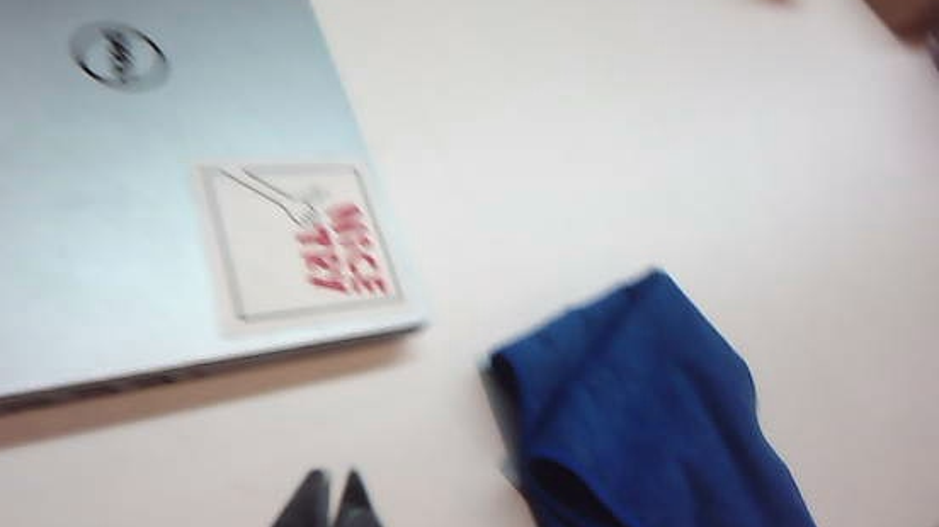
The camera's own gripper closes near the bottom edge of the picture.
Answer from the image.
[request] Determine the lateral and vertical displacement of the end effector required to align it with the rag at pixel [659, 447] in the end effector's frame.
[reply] Right 12.2 cm and down 19.6 cm.
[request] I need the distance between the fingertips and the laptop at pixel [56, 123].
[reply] 28.6 cm.
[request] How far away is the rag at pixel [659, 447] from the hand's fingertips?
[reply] 30.0 cm.
